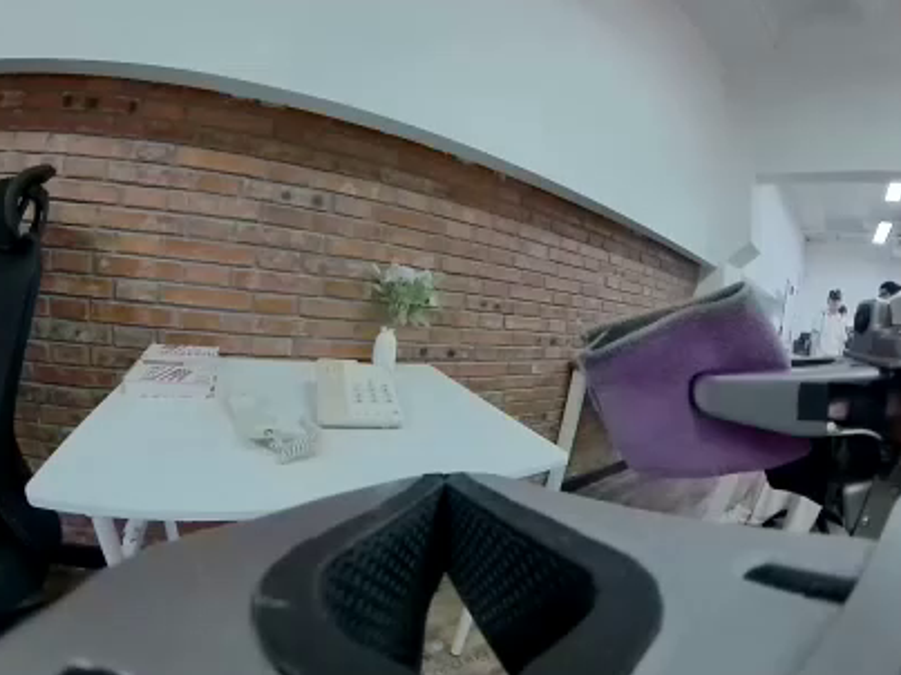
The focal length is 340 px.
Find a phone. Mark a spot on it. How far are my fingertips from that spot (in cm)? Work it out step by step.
Where the fingertips would meet: pixel (460, 465), depth ≈ 11.0 cm
Phone: pixel (352, 394), depth ≈ 62.7 cm
Forward = object depth - fingertip depth = 62.7 - 11.0 = 51.7 cm
Right of the fingertips ≈ -17.2 cm
Down from the fingertips ≈ 10.8 cm
Straight-line distance = sqrt(forward^2 + right^2 + down^2) = sqrt(51.7^2 + (-17.2)^2 + 10.8^2) = 55.5 cm
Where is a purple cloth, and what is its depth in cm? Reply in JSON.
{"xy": [640, 363], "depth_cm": 19.3}
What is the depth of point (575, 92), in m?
1.082
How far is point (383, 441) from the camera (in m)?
0.544
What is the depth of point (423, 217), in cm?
103.5
